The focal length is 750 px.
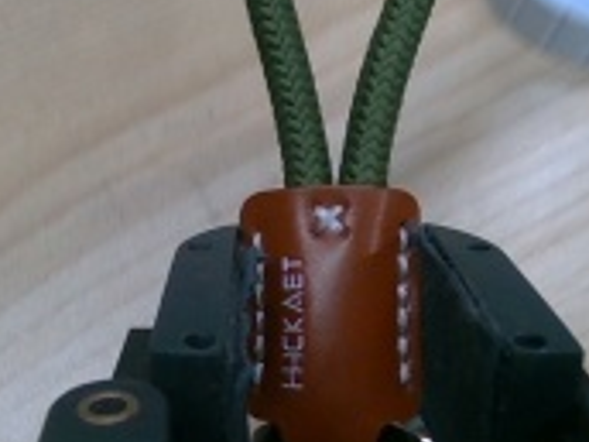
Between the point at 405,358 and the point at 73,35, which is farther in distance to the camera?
the point at 73,35

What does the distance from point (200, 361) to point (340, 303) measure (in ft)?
0.082

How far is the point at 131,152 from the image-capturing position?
0.573 feet

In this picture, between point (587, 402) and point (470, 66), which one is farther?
point (470, 66)

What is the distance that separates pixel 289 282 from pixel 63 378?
8.1 cm

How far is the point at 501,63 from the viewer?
18.8 cm

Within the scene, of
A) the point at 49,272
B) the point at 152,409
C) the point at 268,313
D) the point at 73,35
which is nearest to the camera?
the point at 152,409

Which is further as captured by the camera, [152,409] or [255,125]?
[255,125]

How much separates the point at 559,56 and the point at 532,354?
132mm

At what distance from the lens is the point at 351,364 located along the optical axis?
3.66 inches

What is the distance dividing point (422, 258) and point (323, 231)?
1.4 cm

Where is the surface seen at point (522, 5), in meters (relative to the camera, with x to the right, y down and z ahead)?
(0.055, -0.052, 0.185)

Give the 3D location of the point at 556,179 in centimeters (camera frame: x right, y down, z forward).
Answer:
(6.1, -0.9, 17.8)

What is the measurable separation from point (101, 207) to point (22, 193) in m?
0.019

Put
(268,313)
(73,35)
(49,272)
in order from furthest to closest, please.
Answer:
(73,35)
(49,272)
(268,313)

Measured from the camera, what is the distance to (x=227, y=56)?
0.608ft

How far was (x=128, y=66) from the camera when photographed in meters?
0.183

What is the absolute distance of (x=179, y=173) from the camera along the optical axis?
0.173 metres

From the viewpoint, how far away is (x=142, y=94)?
18.0 cm

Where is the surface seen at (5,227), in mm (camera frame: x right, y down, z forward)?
(-66, 2, 166)

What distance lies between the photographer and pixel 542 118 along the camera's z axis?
0.601 ft

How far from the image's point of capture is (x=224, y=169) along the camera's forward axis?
0.174 metres
